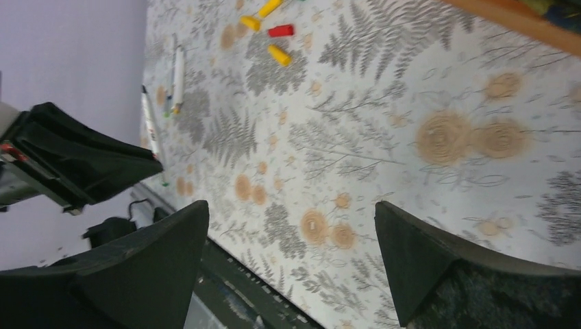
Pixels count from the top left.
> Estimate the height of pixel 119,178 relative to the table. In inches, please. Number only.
6.7
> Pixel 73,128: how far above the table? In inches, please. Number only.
8.2
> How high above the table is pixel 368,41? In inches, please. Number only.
0.0
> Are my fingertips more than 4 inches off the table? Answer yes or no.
yes
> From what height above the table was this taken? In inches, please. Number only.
10.4
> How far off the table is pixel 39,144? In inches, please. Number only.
9.3
